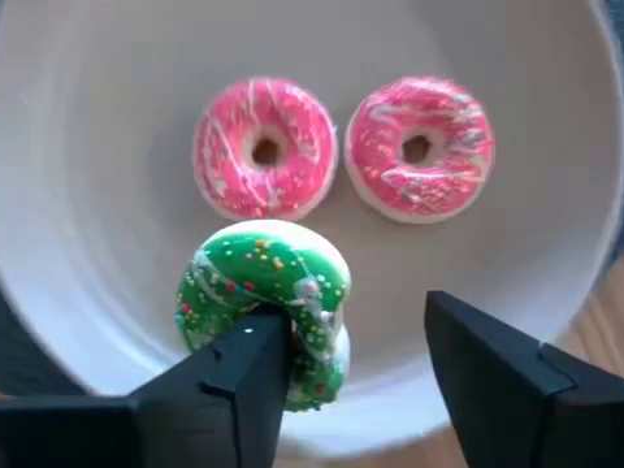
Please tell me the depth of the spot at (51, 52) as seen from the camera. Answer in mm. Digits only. 144
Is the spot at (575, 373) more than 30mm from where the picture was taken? yes
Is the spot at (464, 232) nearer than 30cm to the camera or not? yes
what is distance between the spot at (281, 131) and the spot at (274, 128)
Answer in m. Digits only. 0.003
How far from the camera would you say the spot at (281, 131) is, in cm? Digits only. 14.1
